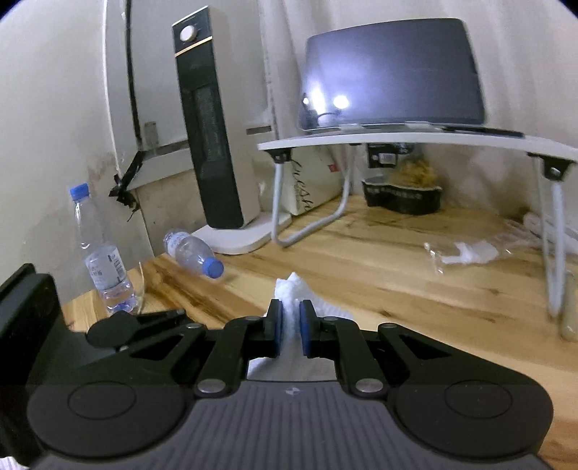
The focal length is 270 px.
Depth of the spot at pixel x=369, y=242 from the viewer? Answer: About 0.49 m
I'm trying to tell which is farther from the camera, the spot at pixel x=281, y=122 or the spot at pixel x=207, y=88. Answer: The spot at pixel x=281, y=122
Depth ordering question: the spot at pixel x=380, y=31 in front of the spot at pixel x=213, y=89 relative to the camera? (yes/no) Answer: Yes
how far apart the spot at pixel x=369, y=242 and the spot at pixel x=207, y=88 Answer: About 0.45 m
Is the spot at pixel x=466, y=374 further back in the scene than the spot at pixel x=93, y=148? (yes/no) Answer: No
